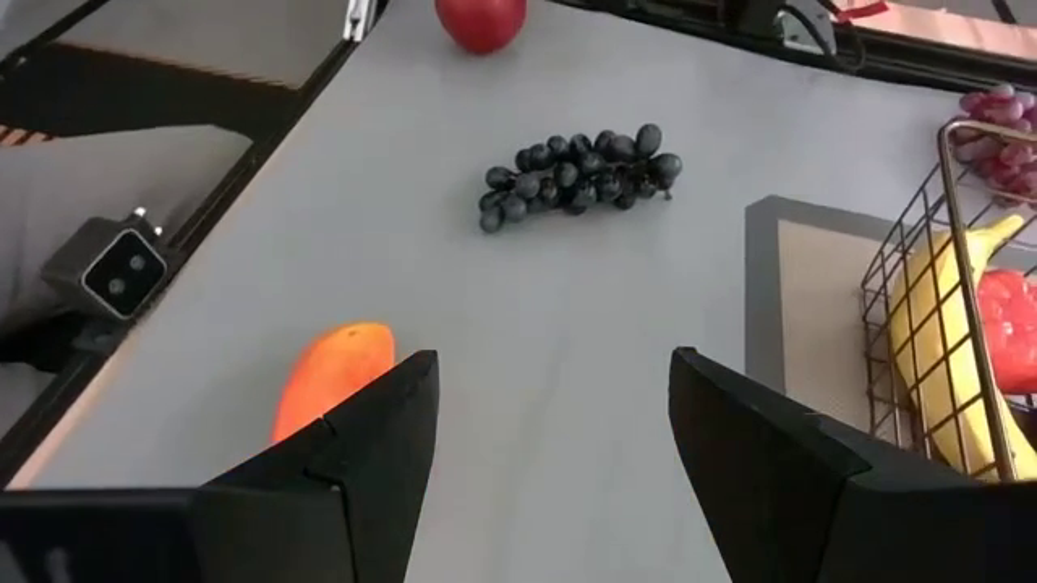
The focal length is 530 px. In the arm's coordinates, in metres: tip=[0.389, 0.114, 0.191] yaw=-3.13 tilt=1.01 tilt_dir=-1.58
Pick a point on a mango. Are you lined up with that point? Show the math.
Mango: at (332, 376)
Where the gripper would land if it went straight down: (522, 557)
Gap right in the picture ≈ -0.094 m
Gap up in the picture ≈ 0.068 m
Picture right, in the arm's axes = (cos(yaw), sin(yaw)) = (cos(-3.13), sin(-3.13)) = (-1.000, -0.012)
Picture up, in the arm's axes = (-sin(yaw), cos(yaw)) = (0.012, -1.000)
Move = gap right * picture right + gap up * picture up = -0.094 * (-1.000, -0.012) + 0.068 * (0.012, -1.000) = (0.095, -0.067) m
New position = tip + move = (0.389, 0.114) + (0.095, -0.067) = (0.484, 0.047) m
Distance to move = sqrt(0.095^2 + (-0.067)^2) = 0.116 m
Lined up (within 0.02 m)? 0.116 >= 0.02, so no
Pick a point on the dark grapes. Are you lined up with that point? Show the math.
Dark grapes: at (571, 174)
Where the gripper would land if it went straight down: (522, 557)
Gap right in the picture ≈ 0.032 m
Gap up in the picture ≈ 0.232 m
Picture right, in the arm's axes = (cos(yaw), sin(yaw)) = (cos(-3.13), sin(-3.13)) = (-1.000, -0.012)
Picture up, in the arm's axes = (-sin(yaw), cos(yaw)) = (0.012, -1.000)
Move = gap right * picture right + gap up * picture up = 0.032 * (-1.000, -0.012) + 0.232 * (0.012, -1.000) = (-0.029, -0.232) m
New position = tip + move = (0.389, 0.114) + (-0.029, -0.232) = (0.360, -0.118) m
Distance to move = sqrt((-0.029)^2 + (-0.232)^2) = 0.234 m
Lined up (within 0.02 m)? 0.234 >= 0.02, so no
